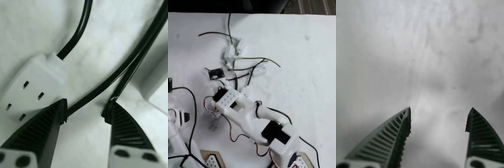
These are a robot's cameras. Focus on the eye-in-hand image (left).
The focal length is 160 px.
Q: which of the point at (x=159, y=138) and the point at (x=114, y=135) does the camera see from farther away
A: the point at (x=159, y=138)
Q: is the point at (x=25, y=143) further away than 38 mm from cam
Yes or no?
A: yes
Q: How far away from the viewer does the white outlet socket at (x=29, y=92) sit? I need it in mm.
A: 109 mm
